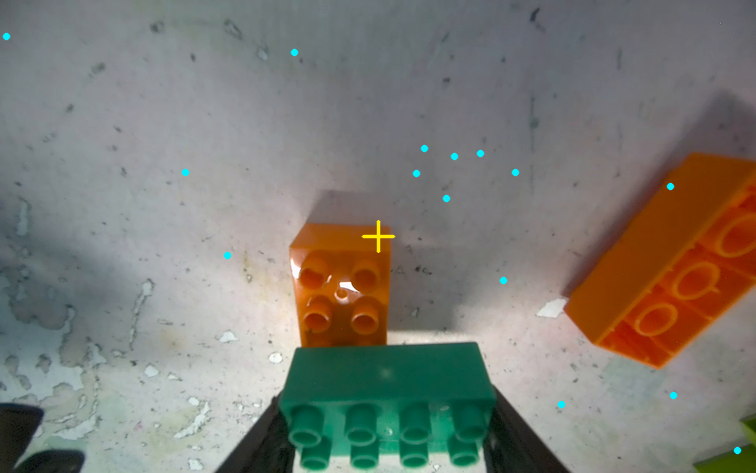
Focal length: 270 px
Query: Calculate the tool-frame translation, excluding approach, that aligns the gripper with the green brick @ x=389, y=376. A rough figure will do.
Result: 2 millimetres right, then 19 millimetres up
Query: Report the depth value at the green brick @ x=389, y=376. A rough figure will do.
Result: approximately 79 millimetres
